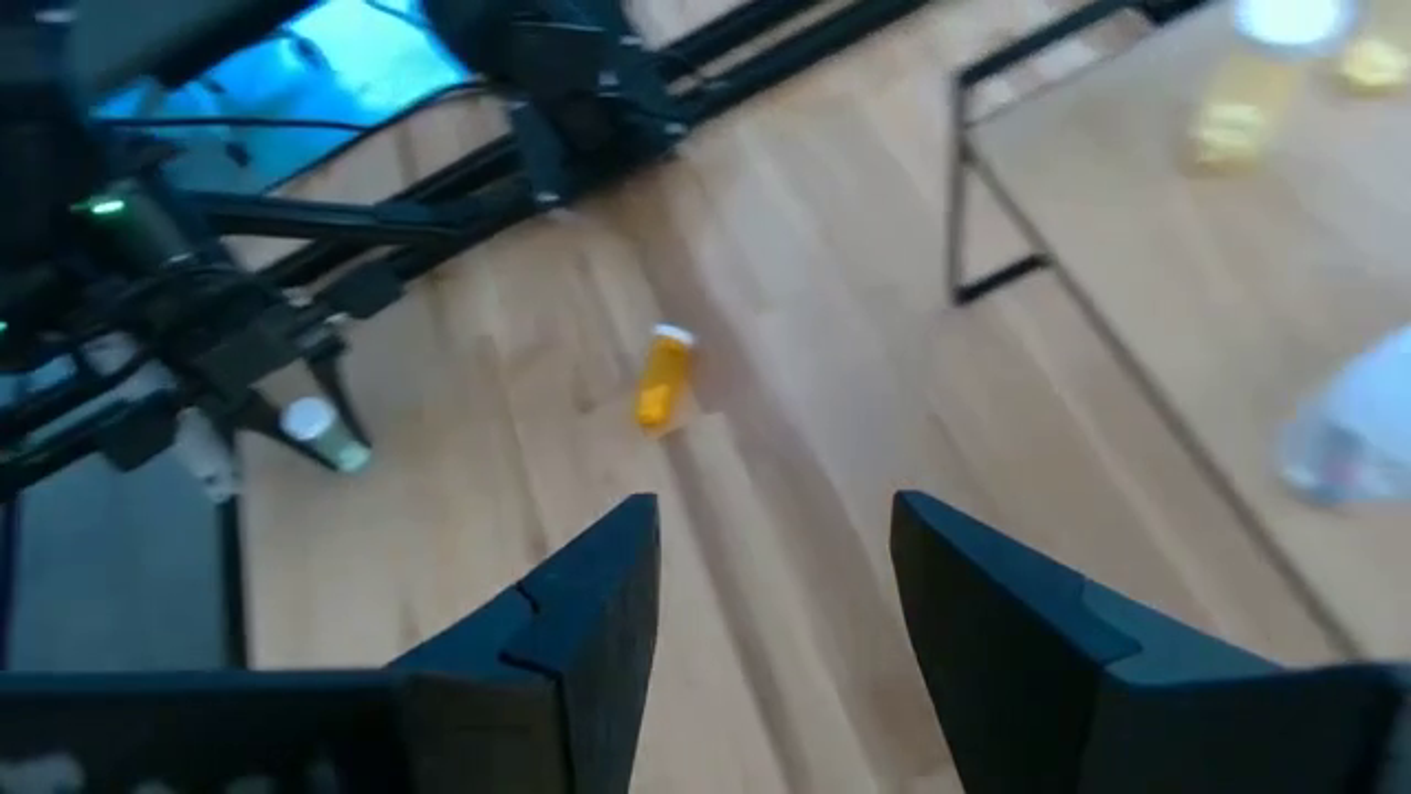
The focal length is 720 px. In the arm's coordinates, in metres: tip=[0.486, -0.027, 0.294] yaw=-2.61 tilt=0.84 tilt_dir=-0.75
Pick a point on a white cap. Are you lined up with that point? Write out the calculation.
White cap: pixel (305, 420)
Spot straight below the gripper: (914, 670)
Gap right in the picture ≈ -0.360 m
Gap up in the picture ≈ 0.150 m
Picture right, in the arm's axes = (cos(yaw), sin(yaw)) = (cos(-2.61), sin(-2.61)) = (-0.862, -0.507)
Picture up, in the arm's axes = (-sin(yaw), cos(yaw)) = (0.507, -0.862)
Move = gap right × picture right + gap up × picture up = -0.360 × (-0.862, -0.507) + 0.150 × (0.507, -0.862) = (0.386, 0.053) m
Target = tip + move = (0.486, -0.027) + (0.386, 0.053) = (0.872, 0.026) m
Length of the move = √(0.386² + 0.053²) = 0.390 m
Lined up (within 0.02 m)? 0.390 ≥ 0.02, so no
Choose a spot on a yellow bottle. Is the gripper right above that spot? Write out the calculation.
Yellow bottle: pixel (673, 340)
Spot straight below the gripper: (914, 670)
Gap right in the picture ≈ -0.126 m
Gap up in the picture ≈ 0.195 m
Picture right, in the arm's axes = (cos(yaw), sin(yaw)) = (cos(-2.61), sin(-2.61)) = (-0.862, -0.507)
Picture up, in the arm's axes = (-sin(yaw), cos(yaw)) = (0.507, -0.862)
Move = gap right × picture right + gap up × picture up = -0.126 × (-0.862, -0.507) + 0.195 × (0.507, -0.862) = (0.207, -0.104) m
Target = tip + move = (0.486, -0.027) + (0.207, -0.104) = (0.693, -0.131) m
Length of the move = √(0.207² + (-0.104)²) = 0.232 m
Lined up (within 0.02 m)? 0.232 ≥ 0.02, so no
